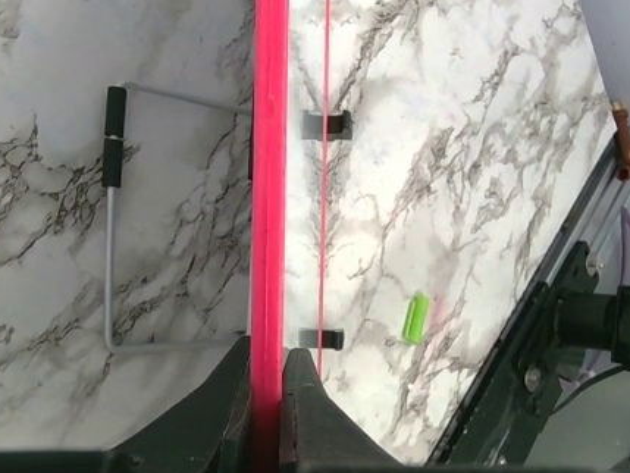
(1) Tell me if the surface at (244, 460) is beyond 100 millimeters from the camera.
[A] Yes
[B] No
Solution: [B] No
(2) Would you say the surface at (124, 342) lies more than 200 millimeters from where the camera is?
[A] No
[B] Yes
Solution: [B] Yes
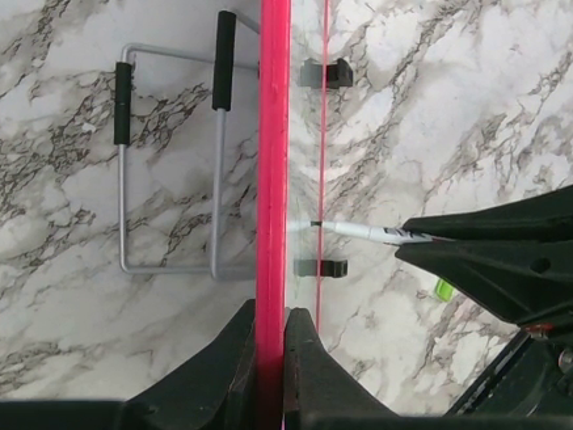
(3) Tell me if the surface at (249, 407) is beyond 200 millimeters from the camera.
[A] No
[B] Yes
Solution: [A] No
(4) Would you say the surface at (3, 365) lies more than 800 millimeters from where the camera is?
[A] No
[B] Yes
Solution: [A] No
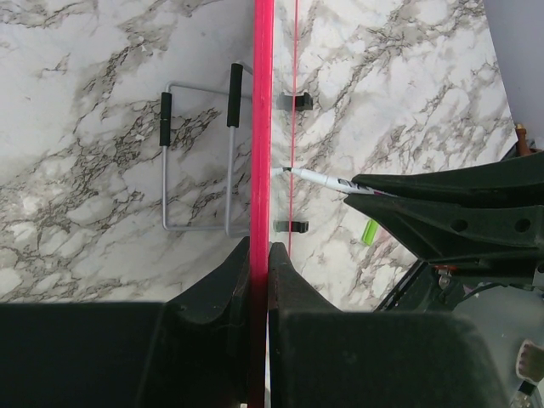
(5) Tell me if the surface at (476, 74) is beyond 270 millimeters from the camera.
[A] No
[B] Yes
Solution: [B] Yes
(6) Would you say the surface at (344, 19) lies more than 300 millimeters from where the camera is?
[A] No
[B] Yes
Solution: [B] Yes
